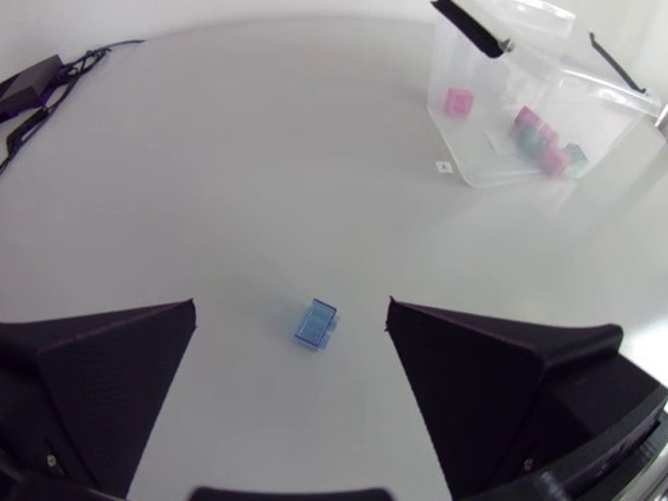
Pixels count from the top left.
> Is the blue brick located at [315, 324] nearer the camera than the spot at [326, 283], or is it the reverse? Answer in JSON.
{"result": "blue brick located at [315, 324]"}
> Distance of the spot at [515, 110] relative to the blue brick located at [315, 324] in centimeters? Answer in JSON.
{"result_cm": 41.0}
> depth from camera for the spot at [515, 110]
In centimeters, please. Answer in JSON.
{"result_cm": 37.6}
